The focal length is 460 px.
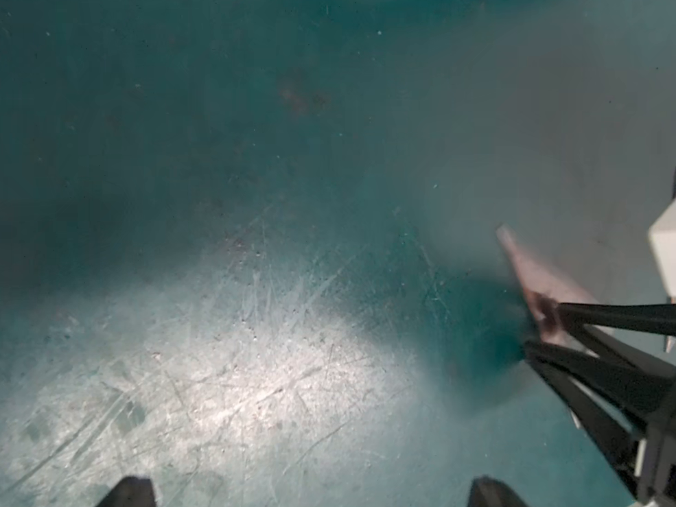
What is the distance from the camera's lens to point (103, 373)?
0.524 feet

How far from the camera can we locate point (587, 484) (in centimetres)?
30.3

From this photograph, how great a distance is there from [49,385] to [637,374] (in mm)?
244

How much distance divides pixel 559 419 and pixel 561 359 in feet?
0.197

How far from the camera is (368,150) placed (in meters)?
0.204

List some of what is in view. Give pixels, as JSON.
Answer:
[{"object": "clear triangle ruler", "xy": [528, 276]}]

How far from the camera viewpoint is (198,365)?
176 mm

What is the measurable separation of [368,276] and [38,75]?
0.143m

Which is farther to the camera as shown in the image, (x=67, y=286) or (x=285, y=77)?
(x=285, y=77)

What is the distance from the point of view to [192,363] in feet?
0.573

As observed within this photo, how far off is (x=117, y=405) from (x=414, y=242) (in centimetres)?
14.1

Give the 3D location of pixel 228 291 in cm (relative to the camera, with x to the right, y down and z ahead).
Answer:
(-4.3, 1.4, 17.9)

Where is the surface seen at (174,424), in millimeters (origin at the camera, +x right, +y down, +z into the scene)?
(-63, 61, 174)

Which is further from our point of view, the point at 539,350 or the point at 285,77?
the point at 539,350

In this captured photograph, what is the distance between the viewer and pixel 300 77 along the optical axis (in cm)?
18.6

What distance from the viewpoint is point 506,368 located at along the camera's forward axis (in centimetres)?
25.8

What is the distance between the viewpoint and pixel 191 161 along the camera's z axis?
0.550ft

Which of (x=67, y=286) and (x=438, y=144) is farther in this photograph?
(x=438, y=144)
